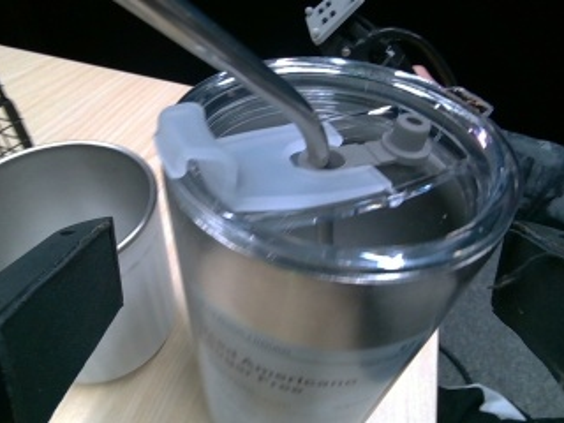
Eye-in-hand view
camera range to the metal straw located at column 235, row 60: 69 millimeters
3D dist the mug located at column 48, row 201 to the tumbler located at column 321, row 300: 178 millimeters
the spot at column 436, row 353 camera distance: 233 millimeters
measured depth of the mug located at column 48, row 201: 195 millimeters
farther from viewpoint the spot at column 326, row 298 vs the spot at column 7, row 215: the spot at column 7, row 215
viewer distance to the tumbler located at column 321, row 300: 76 millimeters
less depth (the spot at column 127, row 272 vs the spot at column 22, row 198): the spot at column 127, row 272
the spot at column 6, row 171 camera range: 177 millimeters
